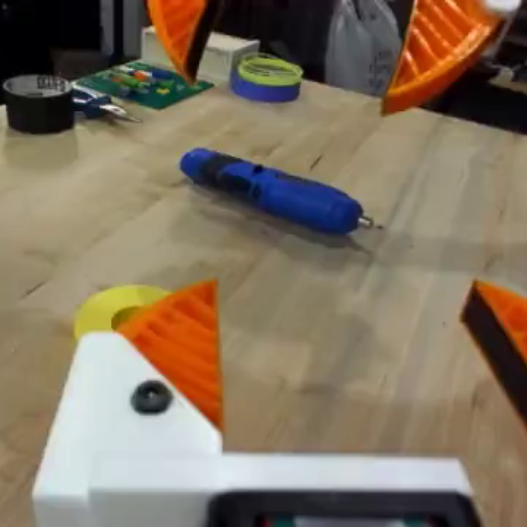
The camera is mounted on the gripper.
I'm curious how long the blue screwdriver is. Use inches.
8.6 inches
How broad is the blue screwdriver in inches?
1.8 inches
